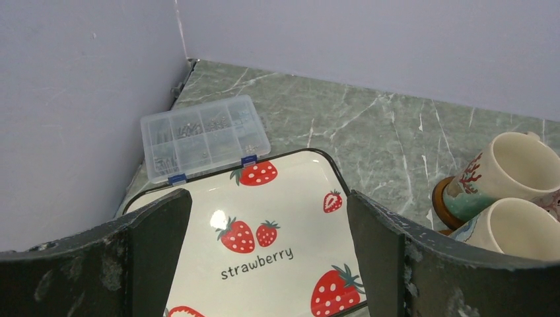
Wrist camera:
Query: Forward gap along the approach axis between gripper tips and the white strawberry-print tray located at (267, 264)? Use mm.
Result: Roughly 65 mm
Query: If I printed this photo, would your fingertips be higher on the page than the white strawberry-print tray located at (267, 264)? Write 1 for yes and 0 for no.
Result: 1
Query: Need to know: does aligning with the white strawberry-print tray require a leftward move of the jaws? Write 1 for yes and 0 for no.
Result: 1
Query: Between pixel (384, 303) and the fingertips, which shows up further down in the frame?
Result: Pixel (384, 303)
